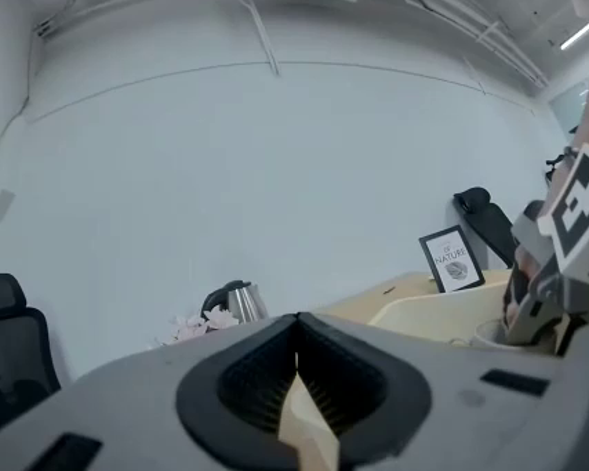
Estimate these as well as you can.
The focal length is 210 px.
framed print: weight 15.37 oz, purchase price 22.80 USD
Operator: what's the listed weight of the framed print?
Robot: 15.37 oz
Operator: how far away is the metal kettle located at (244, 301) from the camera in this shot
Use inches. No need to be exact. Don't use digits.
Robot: twenty-two inches
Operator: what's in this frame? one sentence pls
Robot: A gripper's-eye view across a table toward a pale wall, with a metal kettle, pink flowers, a framed print, office chairs, and another gripper with a black and white marker at the right.
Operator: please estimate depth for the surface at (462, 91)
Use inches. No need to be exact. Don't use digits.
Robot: fifty-four inches
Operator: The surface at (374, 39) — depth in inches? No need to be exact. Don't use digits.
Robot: forty-seven inches
